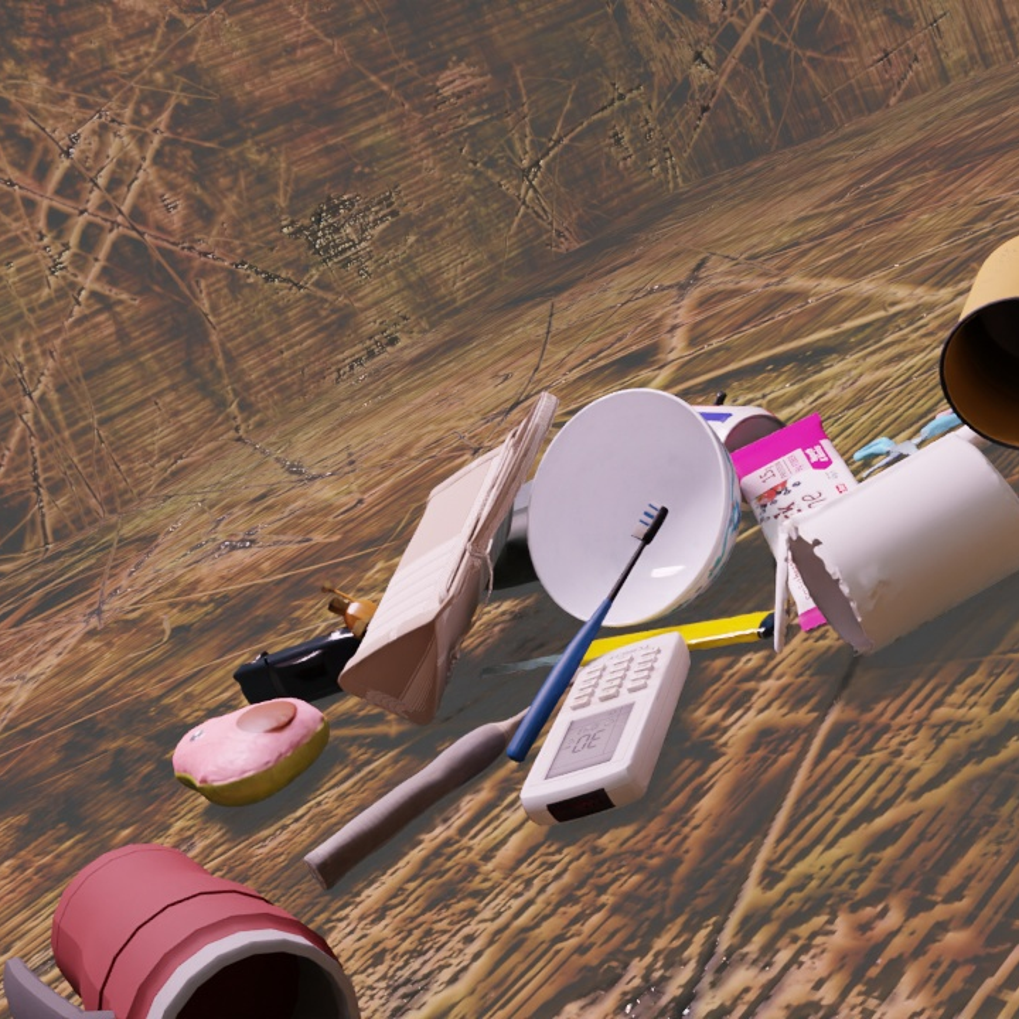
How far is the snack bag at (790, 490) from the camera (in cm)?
75.5
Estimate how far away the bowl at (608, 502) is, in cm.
80.0
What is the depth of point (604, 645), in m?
0.74
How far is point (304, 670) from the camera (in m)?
0.91
